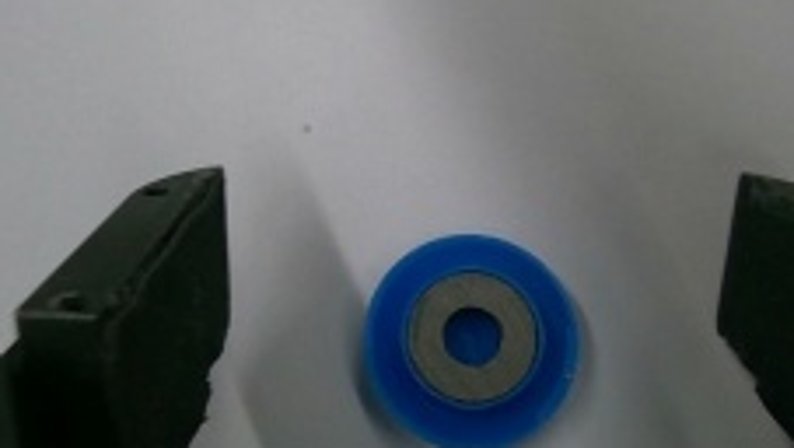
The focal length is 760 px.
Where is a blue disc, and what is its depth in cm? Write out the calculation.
Pixel: (480, 425)
Endpoints: (394, 266), (545, 417)
Span in pixels = sqrt((545 - 394)^2 + (417 - 266)^2) = 214 px
Actual span: about 2.8 cm
Depth = focal length * actual span / span in pixels = 760 * 2.8 / 214 = 9.9 cm
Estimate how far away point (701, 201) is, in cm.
11.6
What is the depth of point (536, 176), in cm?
11.8
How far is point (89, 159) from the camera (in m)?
0.12
